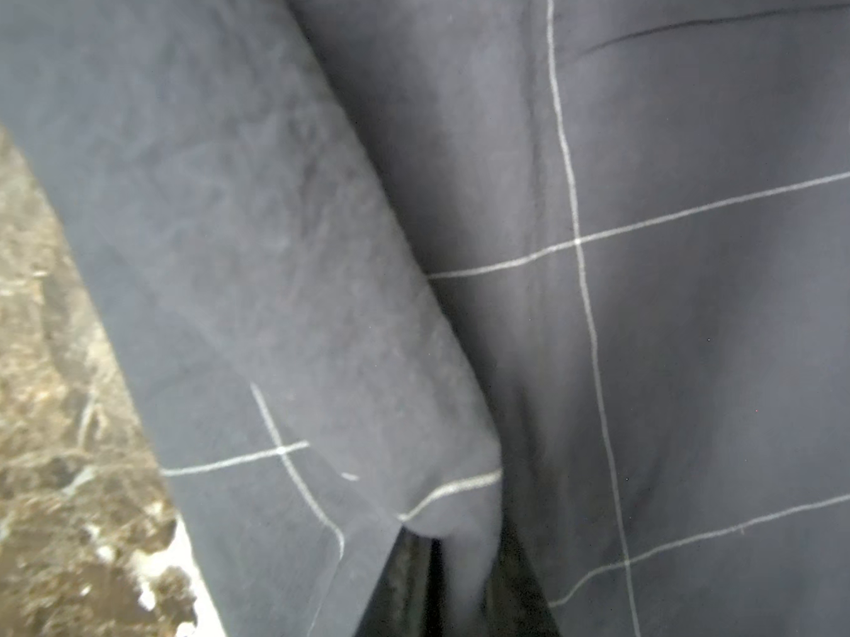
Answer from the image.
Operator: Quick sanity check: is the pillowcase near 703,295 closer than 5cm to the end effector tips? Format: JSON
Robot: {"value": false}
